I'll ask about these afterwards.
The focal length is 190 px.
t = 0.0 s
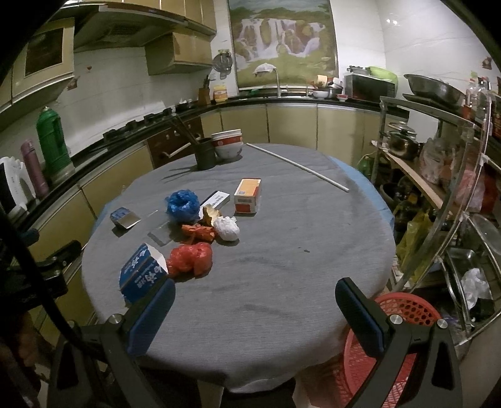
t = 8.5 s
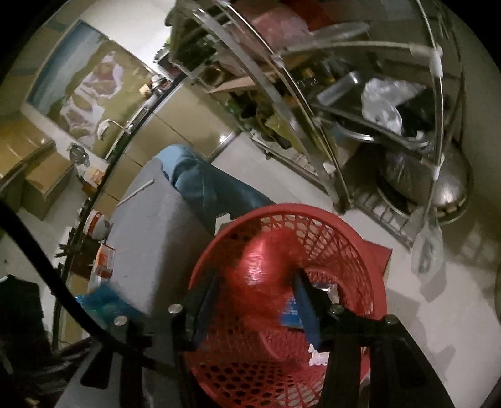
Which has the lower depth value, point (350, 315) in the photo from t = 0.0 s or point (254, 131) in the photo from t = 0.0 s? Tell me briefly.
point (350, 315) in the photo from t = 0.0 s
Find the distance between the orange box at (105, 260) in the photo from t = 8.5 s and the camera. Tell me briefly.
14.9 inches from the camera.
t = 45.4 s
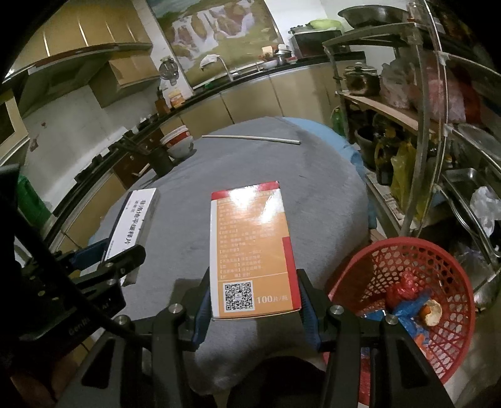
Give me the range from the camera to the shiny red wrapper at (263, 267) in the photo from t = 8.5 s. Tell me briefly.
Close to 4.4 inches.
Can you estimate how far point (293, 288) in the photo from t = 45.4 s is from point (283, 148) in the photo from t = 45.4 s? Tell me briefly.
Approximately 15.8 inches.
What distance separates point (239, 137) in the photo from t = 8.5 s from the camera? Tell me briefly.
About 63.3 inches.
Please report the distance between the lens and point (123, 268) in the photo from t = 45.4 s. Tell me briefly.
I'd say 4.8 inches.
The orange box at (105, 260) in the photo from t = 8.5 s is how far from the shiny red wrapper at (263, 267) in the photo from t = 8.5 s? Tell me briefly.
About 18.7 inches, straight-line.
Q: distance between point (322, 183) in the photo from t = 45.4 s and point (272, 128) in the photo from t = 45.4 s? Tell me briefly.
It's about 14.2 inches.
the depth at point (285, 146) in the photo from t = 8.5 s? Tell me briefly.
Somewhere near 31.7 inches.
